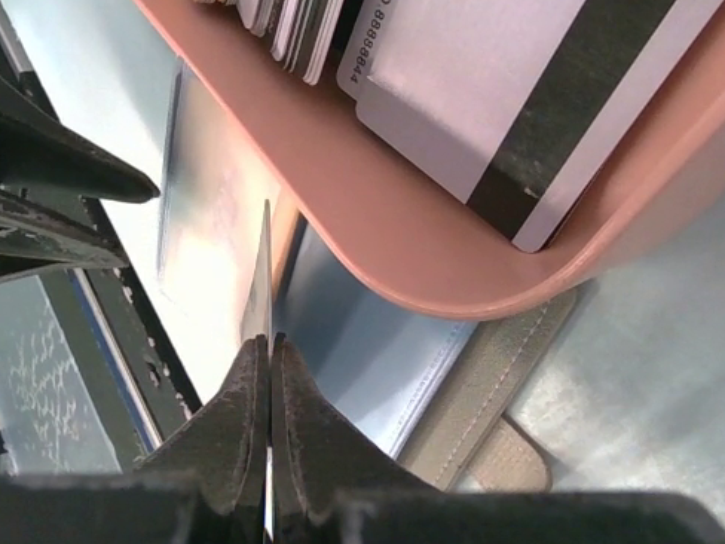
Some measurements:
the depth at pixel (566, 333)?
about 14.6 centimeters
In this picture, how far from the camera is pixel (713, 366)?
about 12.5 centimeters
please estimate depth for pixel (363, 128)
about 15.7 centimeters
